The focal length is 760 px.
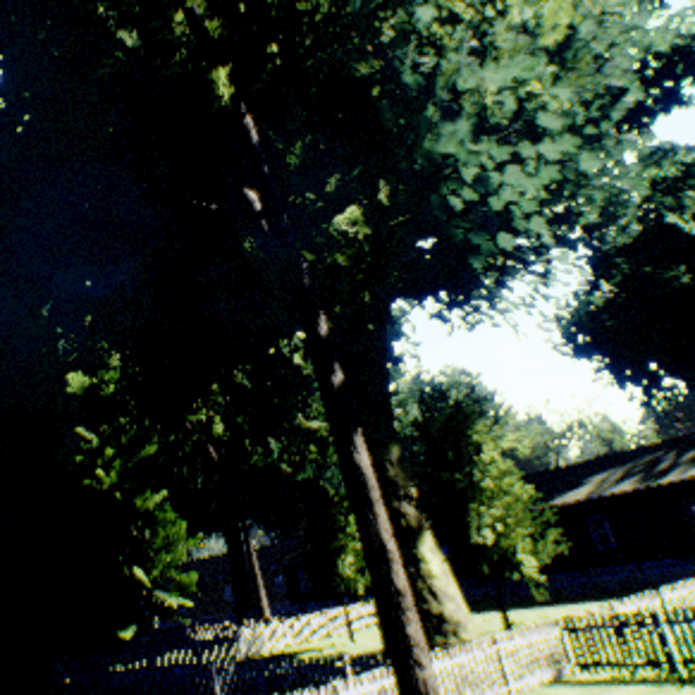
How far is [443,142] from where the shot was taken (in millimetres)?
17185

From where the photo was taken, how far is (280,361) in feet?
116

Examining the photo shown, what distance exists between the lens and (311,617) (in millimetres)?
43516

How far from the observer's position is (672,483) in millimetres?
42251

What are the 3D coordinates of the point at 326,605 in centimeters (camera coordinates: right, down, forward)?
(-266, 2002, 6452)

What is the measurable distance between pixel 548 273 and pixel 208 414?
4113cm

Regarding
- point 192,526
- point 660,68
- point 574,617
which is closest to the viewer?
point 574,617

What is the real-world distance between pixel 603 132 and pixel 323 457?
45974 mm

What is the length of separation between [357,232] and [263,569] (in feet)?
226

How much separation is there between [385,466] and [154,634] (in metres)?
37.1

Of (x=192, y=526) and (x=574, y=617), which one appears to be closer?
(x=574, y=617)

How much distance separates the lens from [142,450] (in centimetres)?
5153

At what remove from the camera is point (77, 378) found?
51.9 m

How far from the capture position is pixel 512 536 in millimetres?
23429

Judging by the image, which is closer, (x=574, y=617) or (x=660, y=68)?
(x=574, y=617)

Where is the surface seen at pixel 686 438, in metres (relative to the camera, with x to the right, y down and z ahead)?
(17.01, 4.31, 46.24)

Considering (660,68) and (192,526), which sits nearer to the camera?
(660,68)

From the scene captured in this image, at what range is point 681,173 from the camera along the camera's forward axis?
40157mm

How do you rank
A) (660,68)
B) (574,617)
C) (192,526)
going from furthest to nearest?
1. (192,526)
2. (660,68)
3. (574,617)

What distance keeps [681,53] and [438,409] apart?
74.0 ft

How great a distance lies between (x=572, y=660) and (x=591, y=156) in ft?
40.3

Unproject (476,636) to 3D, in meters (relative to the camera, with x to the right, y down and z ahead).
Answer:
(3.51, 8.72, 26.34)

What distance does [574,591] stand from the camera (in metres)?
45.7
